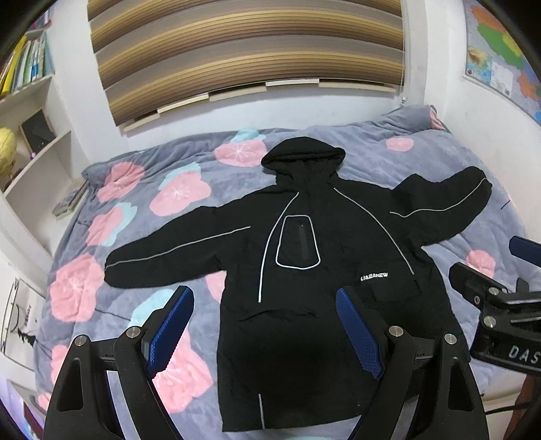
The Euclidean distance from the striped blind located at (246, 50) to the large black hooded jacket located at (304, 257) measures 78.5 cm.
The striped blind located at (246, 50) has a depth from the camera of 58.6 cm.
distance from the surface at (152, 200) to the surface at (230, 239) is roughly 39.5 cm
Of the surface at (126, 159) and the large black hooded jacket located at (304, 257), the more distant from the viewpoint is the surface at (126, 159).
In this image, the depth of the surface at (230, 239) is roughly 54.0 cm.
